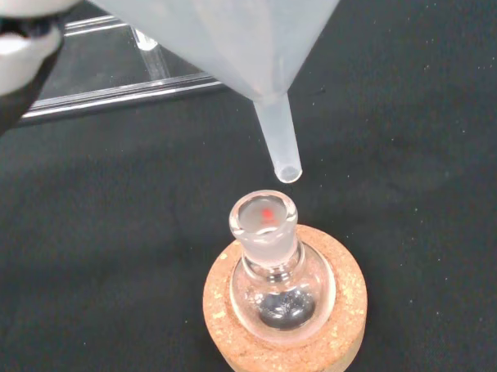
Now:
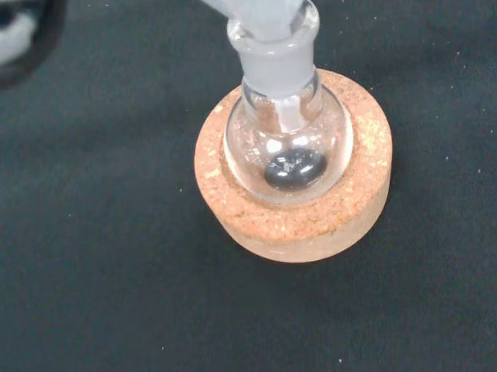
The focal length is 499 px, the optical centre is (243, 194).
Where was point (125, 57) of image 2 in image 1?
[138, 197]
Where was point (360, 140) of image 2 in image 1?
[341, 289]
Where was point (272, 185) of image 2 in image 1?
[269, 326]
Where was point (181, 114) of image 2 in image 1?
[186, 251]
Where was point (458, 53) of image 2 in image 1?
[416, 209]
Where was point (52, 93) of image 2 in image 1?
[71, 227]
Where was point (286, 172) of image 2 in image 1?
[281, 314]
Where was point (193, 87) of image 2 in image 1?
[197, 227]
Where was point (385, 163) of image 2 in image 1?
[362, 312]
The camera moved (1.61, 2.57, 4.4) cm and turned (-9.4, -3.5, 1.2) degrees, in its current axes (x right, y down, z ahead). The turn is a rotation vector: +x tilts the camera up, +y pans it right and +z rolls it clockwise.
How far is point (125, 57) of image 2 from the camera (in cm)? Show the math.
Same point in image 1: (138, 197)
Lens distortion: small
Corrected for the turn = (138, 197) rotated by (9.4, 3.5, -1.2) degrees = (168, 117)
Shift in y = 117 - 57 = 60 px
Pixels from centre = 117 - 194 = -77 px
Depth = (focal length · move down - pixels from centre · move ahead) / shift = (499 · 2.57 - (-77) · 4.4) / 60 = (1282.43 - (-338.8)) / 60 = 1621.23 / 60 = 27.0 cm
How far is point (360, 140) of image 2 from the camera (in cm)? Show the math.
Same point in image 1: (341, 289)
Lens distortion: small
Corrected for the turn = (341, 289) rotated by (9.4, 3.5, -1.2) degrees = (372, 204)
Shift in y = 204 - 140 = 64 px
Pixels from centre = 204 - 194 = 10 px
Depth = (focal length · move down - pixels from centre · move ahead) / shift = (499 · 2.57 - 10 · 4.4) / 64 = (1282.43 - 44) / 64 = 1238.43 / 64 = 19.4 cm
